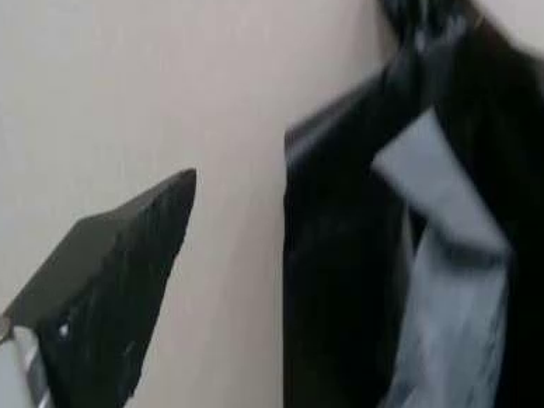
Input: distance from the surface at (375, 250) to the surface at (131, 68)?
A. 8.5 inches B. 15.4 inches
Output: A. 8.5 inches
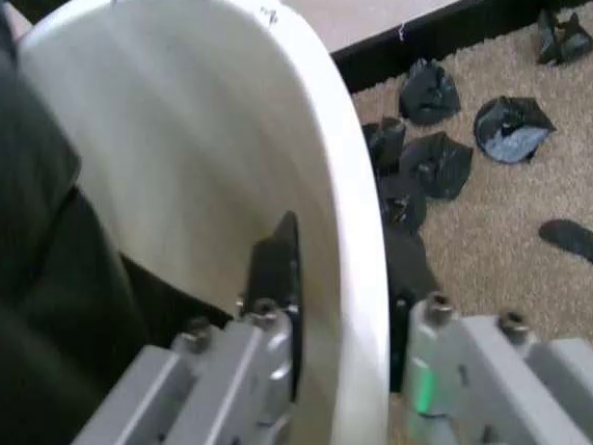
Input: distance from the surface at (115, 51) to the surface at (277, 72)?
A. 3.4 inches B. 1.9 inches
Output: A. 3.4 inches
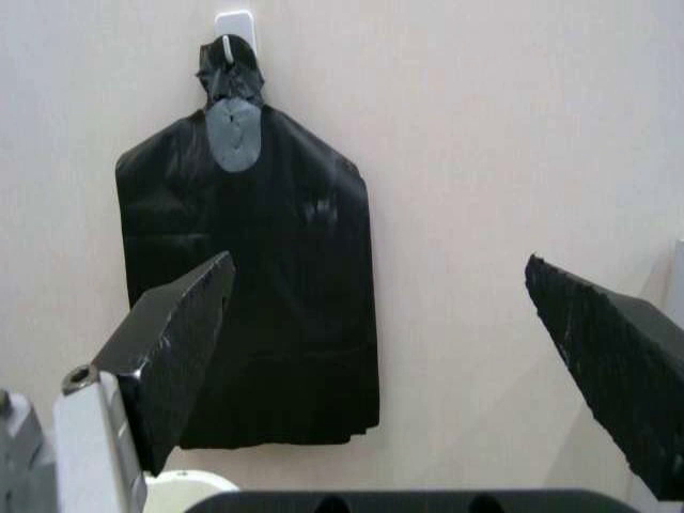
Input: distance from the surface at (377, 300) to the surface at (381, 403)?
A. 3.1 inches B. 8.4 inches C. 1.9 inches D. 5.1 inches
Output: D. 5.1 inches
